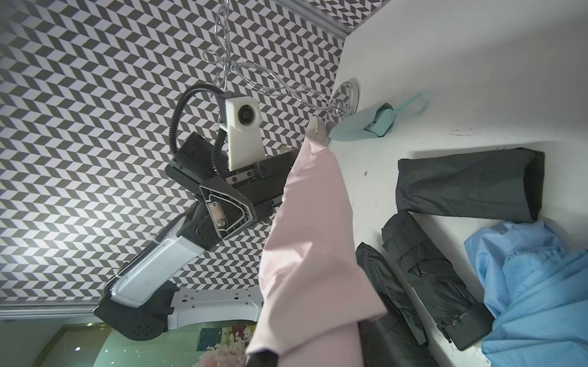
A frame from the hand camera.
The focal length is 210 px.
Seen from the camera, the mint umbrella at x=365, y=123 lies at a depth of 0.407 m.
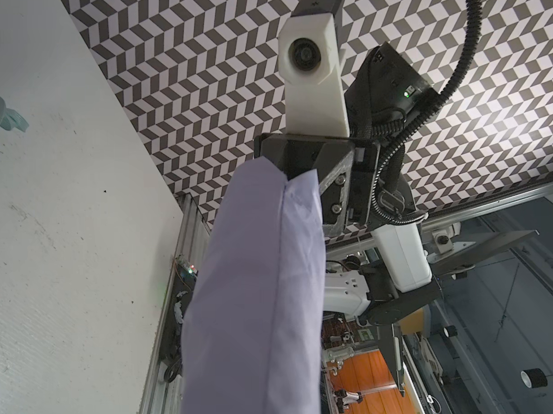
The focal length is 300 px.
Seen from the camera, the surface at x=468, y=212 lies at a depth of 0.799 m.
